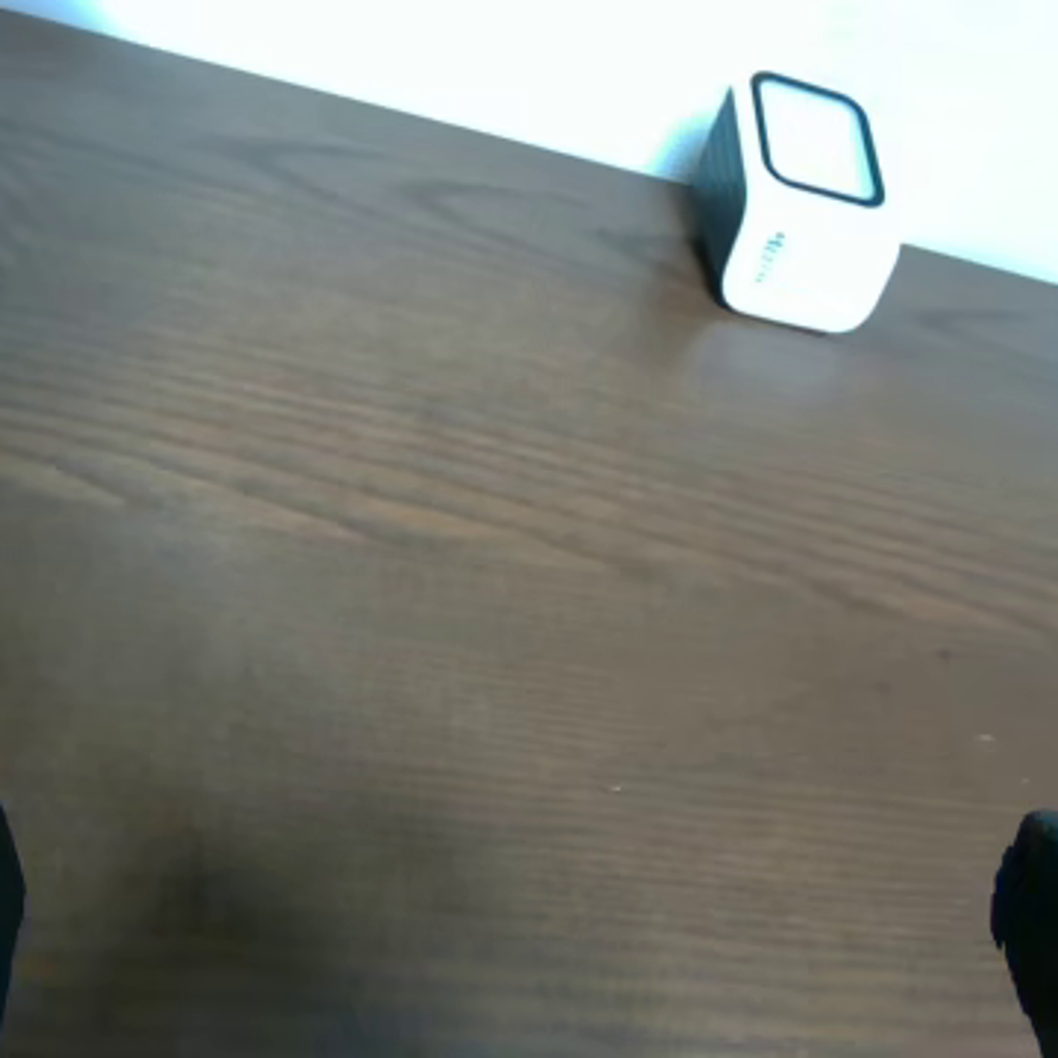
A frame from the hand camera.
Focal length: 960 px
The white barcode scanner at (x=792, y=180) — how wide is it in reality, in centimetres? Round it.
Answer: Around 9 centimetres
